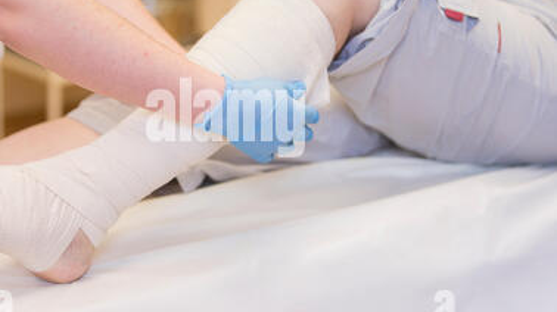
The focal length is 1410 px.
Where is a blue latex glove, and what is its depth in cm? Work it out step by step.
Position in the image: (261, 117)
Endpoints: (198, 124), (319, 115)
Size in the image = sqrt((319 - 198)^2 + (124 - 115)^2) = 121 px
True size: about 14.0 cm
Distance = focal length * true size / size in the image = 1410 * 14.0 / 121 = 163.1 cm
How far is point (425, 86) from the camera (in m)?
1.811
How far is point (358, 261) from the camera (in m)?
1.669
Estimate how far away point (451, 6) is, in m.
1.755
